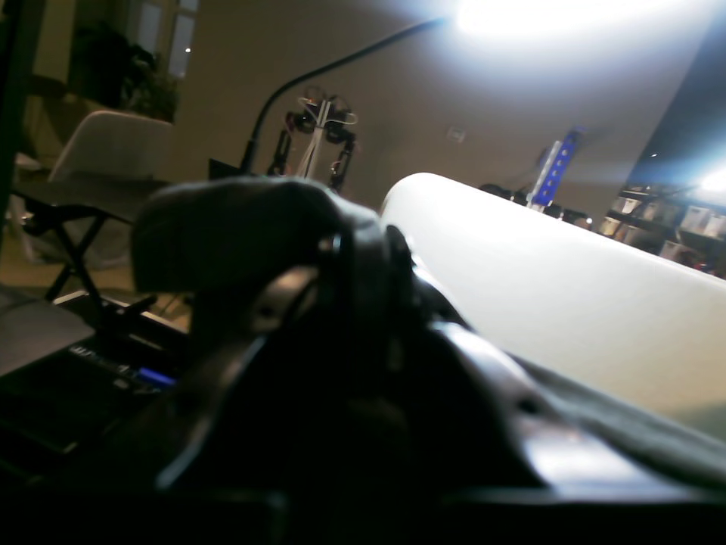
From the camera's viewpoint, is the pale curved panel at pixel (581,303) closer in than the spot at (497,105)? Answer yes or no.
yes
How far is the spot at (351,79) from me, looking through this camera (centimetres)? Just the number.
261.9
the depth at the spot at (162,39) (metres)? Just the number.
3.101
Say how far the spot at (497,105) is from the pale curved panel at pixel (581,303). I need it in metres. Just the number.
2.180
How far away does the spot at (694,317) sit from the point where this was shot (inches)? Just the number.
25.2
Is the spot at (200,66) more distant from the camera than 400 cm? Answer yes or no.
no
